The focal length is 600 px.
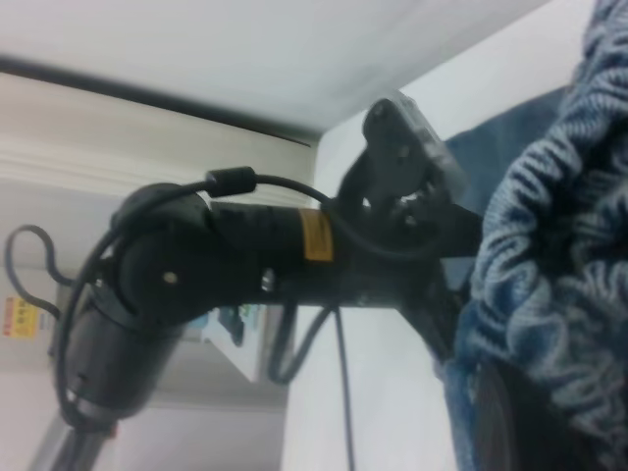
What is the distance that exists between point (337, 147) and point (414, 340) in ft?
1.340

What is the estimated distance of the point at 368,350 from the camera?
0.691 metres

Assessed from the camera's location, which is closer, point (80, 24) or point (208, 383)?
point (80, 24)

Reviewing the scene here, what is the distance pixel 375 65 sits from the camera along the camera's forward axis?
0.732 metres

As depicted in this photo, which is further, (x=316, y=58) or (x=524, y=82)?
(x=316, y=58)

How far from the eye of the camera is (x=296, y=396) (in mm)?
931

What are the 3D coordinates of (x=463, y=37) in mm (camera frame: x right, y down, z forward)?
(159, -208, 615)

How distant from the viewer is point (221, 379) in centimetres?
330.8

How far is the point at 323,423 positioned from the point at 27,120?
0.599m

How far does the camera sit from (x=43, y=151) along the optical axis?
2.880 feet

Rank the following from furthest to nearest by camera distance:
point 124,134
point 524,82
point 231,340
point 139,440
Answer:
point 139,440 > point 231,340 > point 124,134 > point 524,82

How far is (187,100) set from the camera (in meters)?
0.960

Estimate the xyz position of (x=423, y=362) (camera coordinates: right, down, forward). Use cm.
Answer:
(10.9, 11.6, 56.9)

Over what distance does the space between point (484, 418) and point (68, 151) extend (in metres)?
0.883

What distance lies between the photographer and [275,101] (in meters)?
0.915

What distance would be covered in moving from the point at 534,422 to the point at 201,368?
3.304 meters

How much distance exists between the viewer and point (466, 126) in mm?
553

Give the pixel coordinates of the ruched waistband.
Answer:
(550, 254)
